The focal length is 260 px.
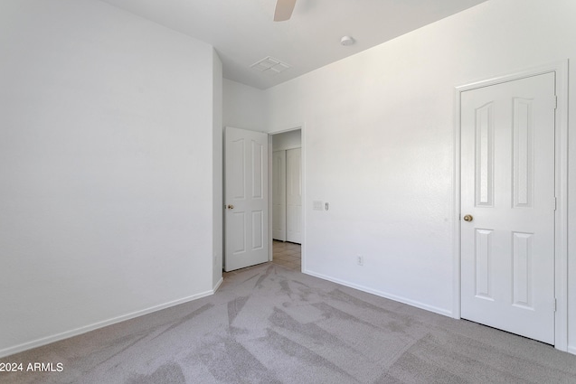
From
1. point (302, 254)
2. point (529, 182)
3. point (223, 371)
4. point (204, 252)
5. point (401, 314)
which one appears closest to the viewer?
point (223, 371)

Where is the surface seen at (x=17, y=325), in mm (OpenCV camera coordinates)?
(-2037, 1010, 1976)

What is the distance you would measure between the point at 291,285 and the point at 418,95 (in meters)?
2.60

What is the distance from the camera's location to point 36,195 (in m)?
2.05

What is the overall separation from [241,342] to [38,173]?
2.08 m

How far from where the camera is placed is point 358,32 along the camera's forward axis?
274 centimetres

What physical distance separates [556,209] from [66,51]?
4094 mm

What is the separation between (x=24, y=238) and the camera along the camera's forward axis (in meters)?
2.00

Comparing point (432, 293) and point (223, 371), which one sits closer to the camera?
point (223, 371)

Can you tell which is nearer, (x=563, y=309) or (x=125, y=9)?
(x=563, y=309)

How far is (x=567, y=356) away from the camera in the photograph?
6.23ft

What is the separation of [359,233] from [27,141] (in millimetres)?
3225

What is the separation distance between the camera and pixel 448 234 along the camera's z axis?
2524 mm

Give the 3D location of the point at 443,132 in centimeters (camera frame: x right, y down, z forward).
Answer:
(151, -58, 255)

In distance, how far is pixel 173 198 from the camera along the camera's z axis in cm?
278

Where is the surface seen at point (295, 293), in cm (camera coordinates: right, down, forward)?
(8, 119, 307)

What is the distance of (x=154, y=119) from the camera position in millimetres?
2654

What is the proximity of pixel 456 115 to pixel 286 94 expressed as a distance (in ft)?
7.79

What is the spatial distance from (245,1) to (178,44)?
967 mm

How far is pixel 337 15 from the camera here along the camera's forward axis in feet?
8.11

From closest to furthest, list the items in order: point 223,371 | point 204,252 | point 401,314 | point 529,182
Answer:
point 223,371, point 529,182, point 401,314, point 204,252

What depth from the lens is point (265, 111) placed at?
438 cm

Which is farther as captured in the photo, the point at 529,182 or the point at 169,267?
the point at 169,267
